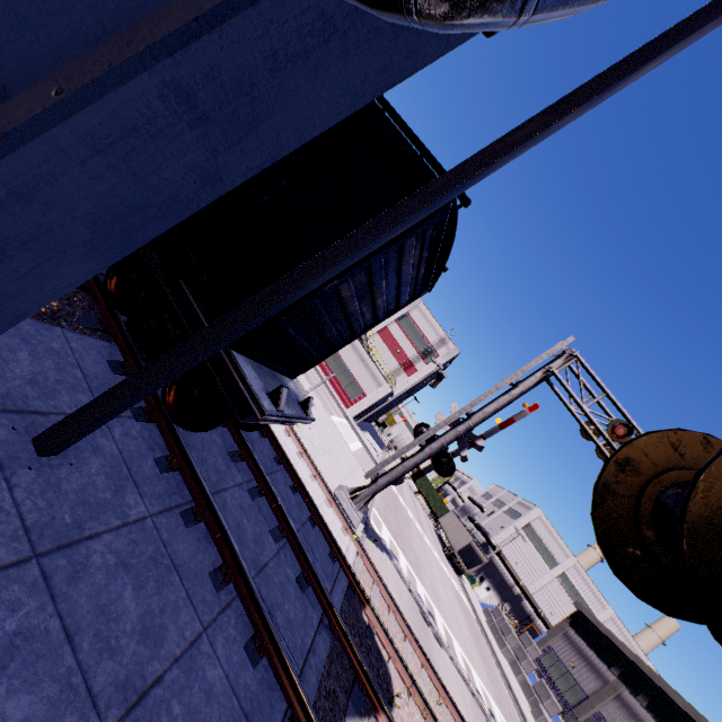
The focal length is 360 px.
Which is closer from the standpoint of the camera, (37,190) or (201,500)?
(37,190)

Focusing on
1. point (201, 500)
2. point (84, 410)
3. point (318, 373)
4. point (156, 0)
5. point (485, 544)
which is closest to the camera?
point (156, 0)

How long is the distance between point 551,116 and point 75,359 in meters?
5.58

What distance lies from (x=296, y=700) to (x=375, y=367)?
3316 centimetres

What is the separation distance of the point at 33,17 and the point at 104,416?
8.65 feet

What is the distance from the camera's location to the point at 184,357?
3.12 metres

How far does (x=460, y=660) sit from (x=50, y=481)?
59.2 ft

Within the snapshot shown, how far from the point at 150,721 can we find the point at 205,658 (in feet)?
2.55

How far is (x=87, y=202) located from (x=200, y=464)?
4097 mm

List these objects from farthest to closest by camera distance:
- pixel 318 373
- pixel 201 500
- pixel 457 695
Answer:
pixel 318 373
pixel 457 695
pixel 201 500

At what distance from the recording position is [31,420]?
3.21 metres

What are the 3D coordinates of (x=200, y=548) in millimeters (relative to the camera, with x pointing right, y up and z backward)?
(-1875, -2191, -4211)

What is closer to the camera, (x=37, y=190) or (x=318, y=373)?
(x=37, y=190)

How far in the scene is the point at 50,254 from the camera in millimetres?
2258

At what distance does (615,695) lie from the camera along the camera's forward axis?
25.6 meters

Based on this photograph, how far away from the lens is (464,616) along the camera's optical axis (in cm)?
2489

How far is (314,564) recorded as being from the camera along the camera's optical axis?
6.27m

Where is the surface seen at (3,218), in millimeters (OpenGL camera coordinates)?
(-1915, 766, -1937)

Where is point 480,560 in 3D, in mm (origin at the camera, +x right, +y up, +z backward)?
(13775, -23045, -41781)

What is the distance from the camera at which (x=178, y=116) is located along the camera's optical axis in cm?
200

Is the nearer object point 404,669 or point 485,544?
point 404,669

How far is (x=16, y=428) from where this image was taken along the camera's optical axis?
9.89 feet

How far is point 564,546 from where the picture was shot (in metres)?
54.0
